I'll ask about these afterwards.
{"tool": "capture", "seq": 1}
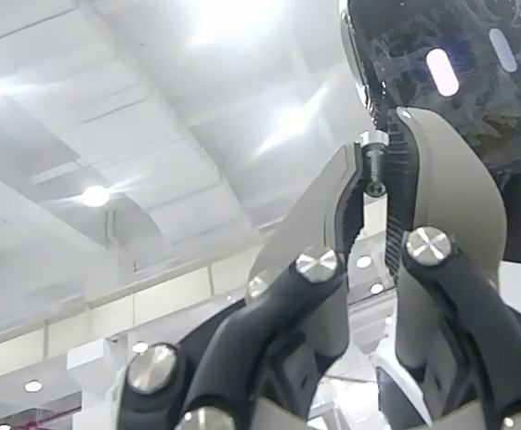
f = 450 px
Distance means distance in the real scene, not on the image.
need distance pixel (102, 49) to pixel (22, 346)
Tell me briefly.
The Euclidean distance from pixel (102, 49) to pixel (22, 346) measures 379 centimeters.
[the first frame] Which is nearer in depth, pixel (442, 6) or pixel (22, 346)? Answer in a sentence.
Between pixel (22, 346) and pixel (442, 6), the nearer to the camera turns out to be pixel (442, 6).
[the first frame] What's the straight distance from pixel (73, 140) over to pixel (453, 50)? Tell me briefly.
distance from pixel (73, 140) to pixel (453, 50) is roughly 438 centimeters
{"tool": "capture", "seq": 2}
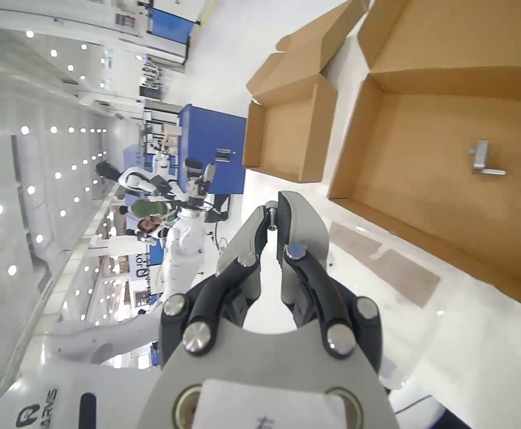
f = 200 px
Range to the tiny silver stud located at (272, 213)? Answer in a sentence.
Judging by eye, the tiny silver stud located at (272, 213) is 12 centimeters from the camera.
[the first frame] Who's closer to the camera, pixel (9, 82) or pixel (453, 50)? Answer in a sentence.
Of the two, pixel (9, 82) and pixel (453, 50), the one nearest the camera is pixel (453, 50).
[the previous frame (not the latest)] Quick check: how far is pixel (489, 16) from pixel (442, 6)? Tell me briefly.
Going straight from pixel (489, 16) to pixel (442, 6) covers 4 centimeters.
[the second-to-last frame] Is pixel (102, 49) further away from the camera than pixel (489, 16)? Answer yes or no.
Yes
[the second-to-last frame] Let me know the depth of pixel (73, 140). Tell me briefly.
The depth at pixel (73, 140) is 427 centimeters.
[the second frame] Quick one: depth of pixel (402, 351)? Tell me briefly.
In camera coordinates, pixel (402, 351) has a depth of 32 centimeters.
